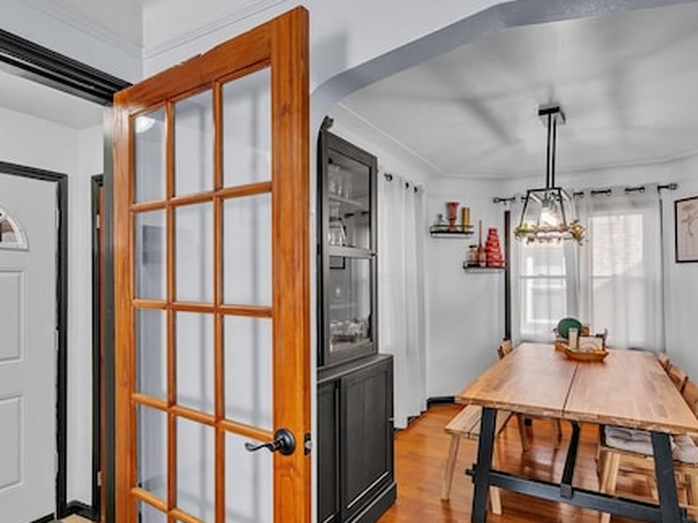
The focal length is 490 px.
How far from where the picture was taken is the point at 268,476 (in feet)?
5.23

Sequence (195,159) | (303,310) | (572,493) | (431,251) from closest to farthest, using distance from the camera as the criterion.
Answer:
1. (303,310)
2. (195,159)
3. (572,493)
4. (431,251)

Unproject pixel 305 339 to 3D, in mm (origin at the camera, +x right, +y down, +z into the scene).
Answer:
(-122, 210, 1335)

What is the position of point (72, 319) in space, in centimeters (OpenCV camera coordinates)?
(-168, 35, 288)

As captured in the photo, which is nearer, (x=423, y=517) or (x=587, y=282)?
(x=423, y=517)

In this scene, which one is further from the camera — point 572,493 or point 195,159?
point 572,493

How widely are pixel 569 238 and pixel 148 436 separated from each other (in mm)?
4453

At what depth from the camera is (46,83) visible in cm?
173

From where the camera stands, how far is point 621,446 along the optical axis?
2.80 meters

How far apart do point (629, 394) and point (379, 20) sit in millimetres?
2448

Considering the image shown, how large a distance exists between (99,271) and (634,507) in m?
3.10

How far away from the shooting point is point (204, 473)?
1.64 metres

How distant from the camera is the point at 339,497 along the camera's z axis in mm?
2536

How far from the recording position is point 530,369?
3.48 m

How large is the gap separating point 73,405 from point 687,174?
17.7ft

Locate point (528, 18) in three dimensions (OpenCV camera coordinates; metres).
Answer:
(0.48, -0.65, 1.36)

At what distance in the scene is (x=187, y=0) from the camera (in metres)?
1.87

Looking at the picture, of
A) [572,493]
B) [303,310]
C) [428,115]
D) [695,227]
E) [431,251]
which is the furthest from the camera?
[431,251]

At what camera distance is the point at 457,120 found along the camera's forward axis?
141 inches

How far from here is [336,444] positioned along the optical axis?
2494 millimetres

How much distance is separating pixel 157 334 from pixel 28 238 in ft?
4.90

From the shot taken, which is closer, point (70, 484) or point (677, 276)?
point (70, 484)

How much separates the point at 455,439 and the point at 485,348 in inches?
104
